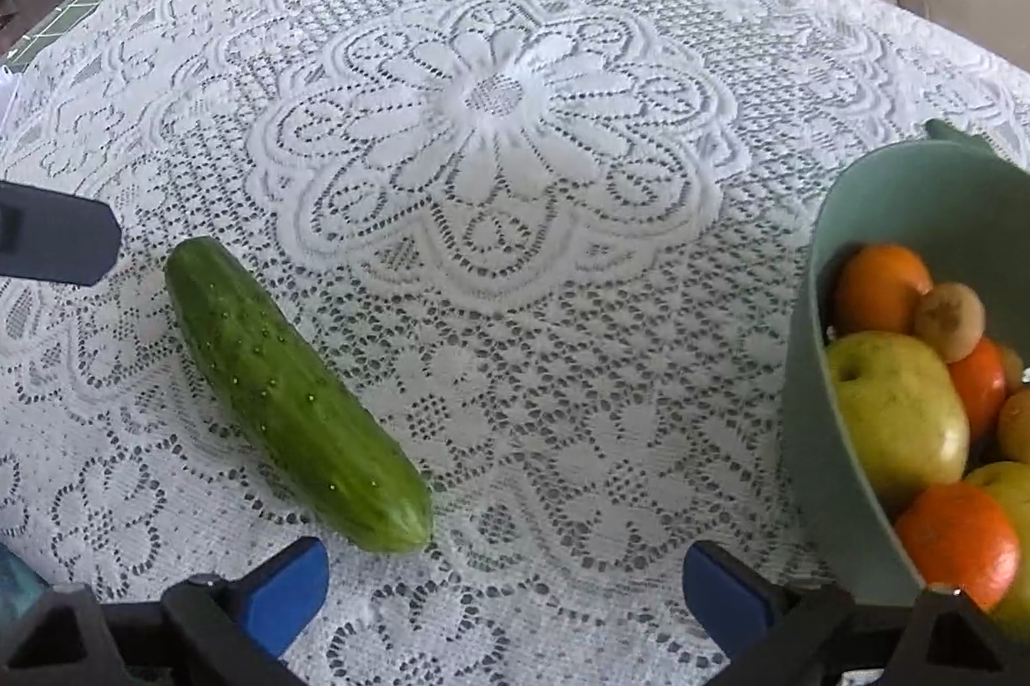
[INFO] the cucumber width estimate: 35 millimeters.
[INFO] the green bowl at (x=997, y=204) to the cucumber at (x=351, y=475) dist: 265 millimeters.
